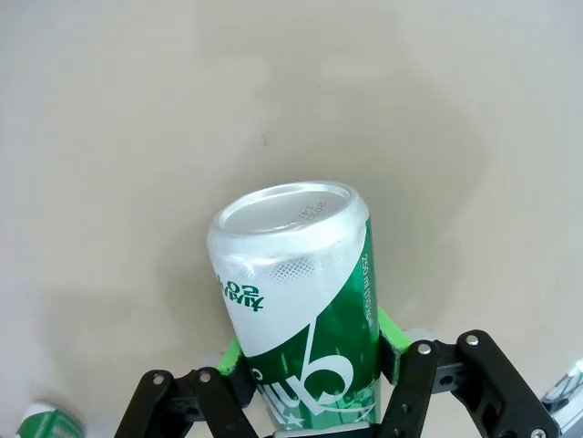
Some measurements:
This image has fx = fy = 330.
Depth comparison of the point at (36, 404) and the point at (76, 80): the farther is the point at (36, 404).
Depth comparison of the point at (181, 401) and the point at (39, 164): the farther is the point at (39, 164).
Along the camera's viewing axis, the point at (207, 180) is 13cm out.
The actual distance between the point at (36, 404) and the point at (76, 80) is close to 23cm.
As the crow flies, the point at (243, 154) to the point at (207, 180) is 2cm.
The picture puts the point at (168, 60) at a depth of 11cm.
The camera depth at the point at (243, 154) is 13cm.
